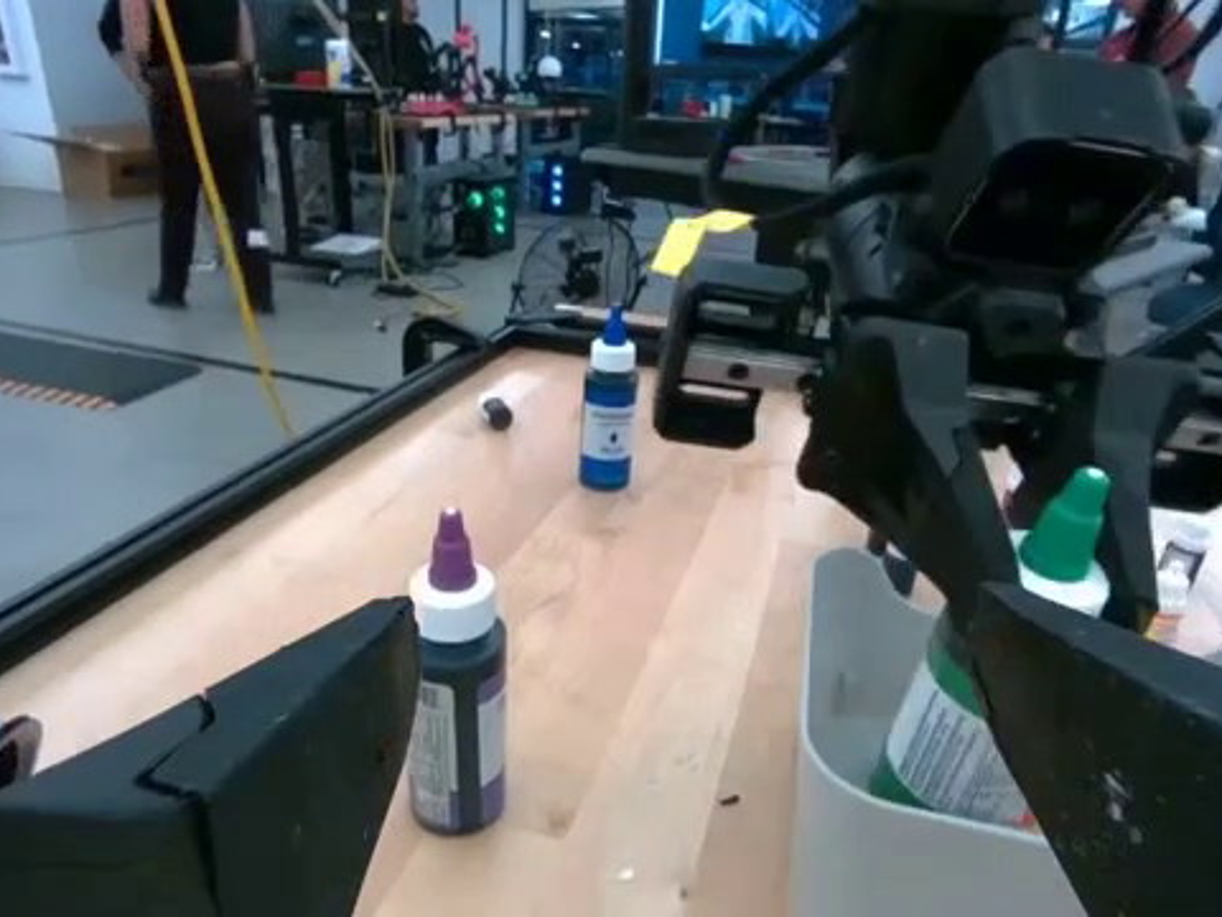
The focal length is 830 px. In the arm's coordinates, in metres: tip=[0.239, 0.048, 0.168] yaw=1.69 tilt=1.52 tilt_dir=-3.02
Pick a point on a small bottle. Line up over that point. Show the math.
Small bottle: pixel (456, 747)
Where the gripper would land: below the image
Gap right in the image ≈ -0.051 m
Gap up in the image ≈ 0.111 m
Image right, in the arm's axes = (cos(yaw), sin(yaw)) = (cos(1.69), sin(1.69)) = (-0.119, 0.993)
Image up, in the arm's axes = (-sin(yaw), cos(yaw)) = (-0.993, -0.119)
Move = gap right * image right + gap up * image up = -0.051 * (-0.119, 0.993) + 0.111 * (-0.993, -0.119) = (-0.104, -0.064) m
New position = tip + move = (0.239, 0.048) + (-0.104, -0.064) = (0.135, -0.016) m
Distance to move = sqrt((-0.104)^2 + (-0.064)^2) = 0.122 m
Lined up already (within 0.02 m)? 0.122 >= 0.02, so no
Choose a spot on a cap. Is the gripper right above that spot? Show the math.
Cap: pixel (1060, 543)
Where the gripper would land: below the image
Gap right in the image ≈ 0.089 m
Gap up in the image ≈ 0.065 m
Image right, in the arm's axes = (cos(yaw), sin(yaw)) = (cos(1.69), sin(1.69)) = (-0.119, 0.993)
Image up, in the arm's axes = (-sin(yaw), cos(yaw)) = (-0.993, -0.119)
Move = gap right * image right + gap up * image up = 0.089 * (-0.119, 0.993) + 0.065 * (-0.993, -0.119) = (-0.075, 0.081) m
New position = tip + move = (0.239, 0.048) + (-0.075, 0.081) = (0.164, 0.129) m
Distance to move = sqrt((-0.075)^2 + 0.081^2) = 0.110 m
Lined up (within 0.02 m)? 0.110 >= 0.02, so no
